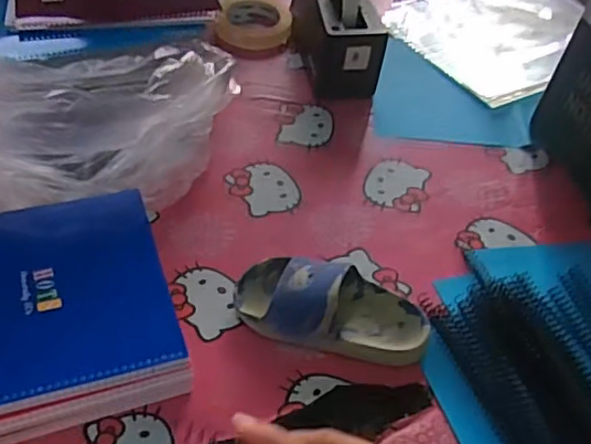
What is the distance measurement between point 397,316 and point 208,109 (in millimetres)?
293

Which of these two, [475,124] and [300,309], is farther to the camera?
[475,124]

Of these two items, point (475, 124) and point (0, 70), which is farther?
point (475, 124)

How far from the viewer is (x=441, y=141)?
2.625 ft

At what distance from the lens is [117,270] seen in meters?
0.530

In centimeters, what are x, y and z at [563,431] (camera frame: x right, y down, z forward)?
(22.7, 17.7, 52.2)

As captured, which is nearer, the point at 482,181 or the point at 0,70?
the point at 0,70

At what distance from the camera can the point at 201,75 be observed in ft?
2.224

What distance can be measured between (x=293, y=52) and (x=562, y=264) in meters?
0.467

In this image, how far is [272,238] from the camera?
64.8cm

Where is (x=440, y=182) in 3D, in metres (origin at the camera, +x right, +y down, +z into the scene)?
(0.167, -0.044, 0.733)

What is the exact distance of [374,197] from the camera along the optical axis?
2.317 ft

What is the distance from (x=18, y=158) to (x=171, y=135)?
0.519 ft

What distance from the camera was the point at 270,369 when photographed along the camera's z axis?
1.775 ft

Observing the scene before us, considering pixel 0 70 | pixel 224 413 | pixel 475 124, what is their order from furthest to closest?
pixel 475 124
pixel 0 70
pixel 224 413

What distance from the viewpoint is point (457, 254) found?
2.160 ft

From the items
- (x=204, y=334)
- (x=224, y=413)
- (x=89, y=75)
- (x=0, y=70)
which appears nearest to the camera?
(x=224, y=413)

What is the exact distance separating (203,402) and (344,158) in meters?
0.360

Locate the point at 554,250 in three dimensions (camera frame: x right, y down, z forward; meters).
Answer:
(0.275, 0.031, 0.678)

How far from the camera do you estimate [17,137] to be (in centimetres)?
57.4

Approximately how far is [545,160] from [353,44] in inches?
10.63

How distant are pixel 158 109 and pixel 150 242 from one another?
0.435ft

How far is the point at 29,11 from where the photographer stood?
2.544 ft
